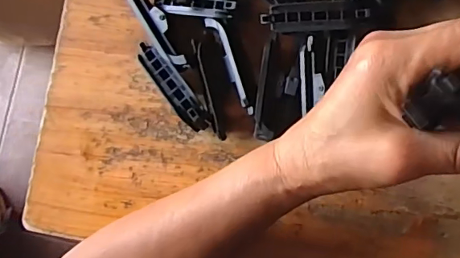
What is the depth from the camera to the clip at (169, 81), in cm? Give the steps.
Edge pixels: (141, 42), (204, 130)
True size across the line of sight ≈ 7.6 cm
Size in the image = √((204 - 141)² + (130 - 42)²) = 108 px
Focal length ≈ 470 px
Depth = focal length · true size / size in the image = 470 · 7.6 / 108 = 33.1 cm
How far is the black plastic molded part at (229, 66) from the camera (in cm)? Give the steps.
Edge pixels: (209, 18), (253, 113)
True size across the line of sight ≈ 7.3 cm
Size in the image = √((253 - 209)² + (113 - 18)²) = 105 px
Depth = focal length · true size / size in the image = 470 · 7.3 / 105 = 32.7 cm
